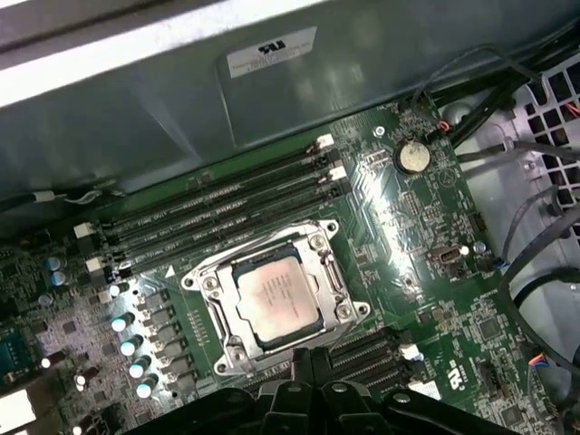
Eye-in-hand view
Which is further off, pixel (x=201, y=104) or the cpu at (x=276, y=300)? The cpu at (x=276, y=300) sits farther back.
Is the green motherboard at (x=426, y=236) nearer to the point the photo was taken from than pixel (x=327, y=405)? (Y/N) N
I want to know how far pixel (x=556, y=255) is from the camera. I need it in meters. Pixel (x=556, y=255) sits about 0.258 m away.
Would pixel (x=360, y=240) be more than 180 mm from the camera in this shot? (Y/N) Y
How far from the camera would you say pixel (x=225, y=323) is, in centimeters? That's 21.8 cm.
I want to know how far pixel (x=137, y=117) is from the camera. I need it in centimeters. The depth is 13.2 cm.
